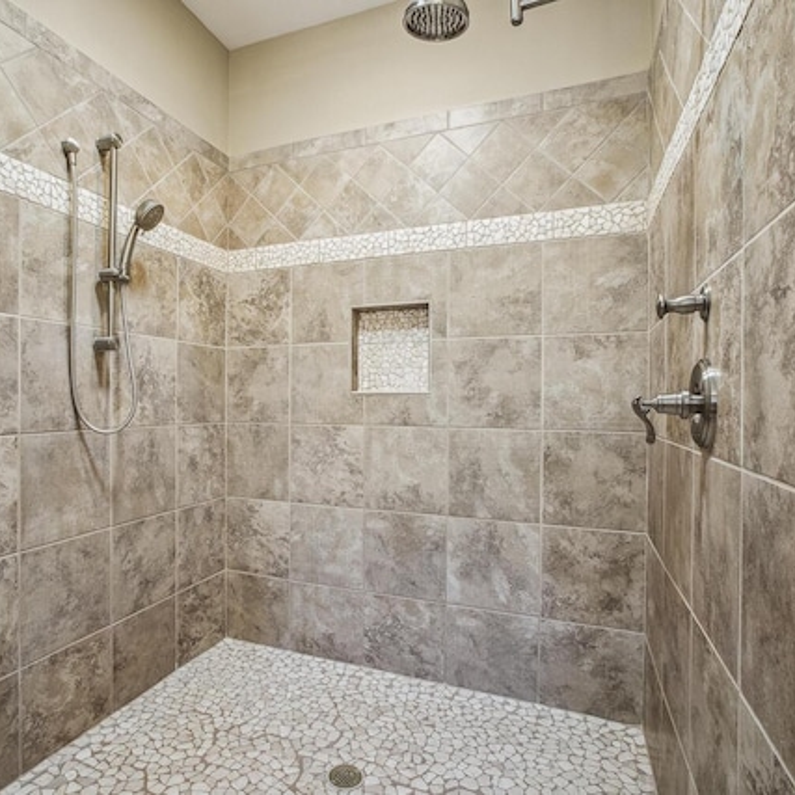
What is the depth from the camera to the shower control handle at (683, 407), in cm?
96.4
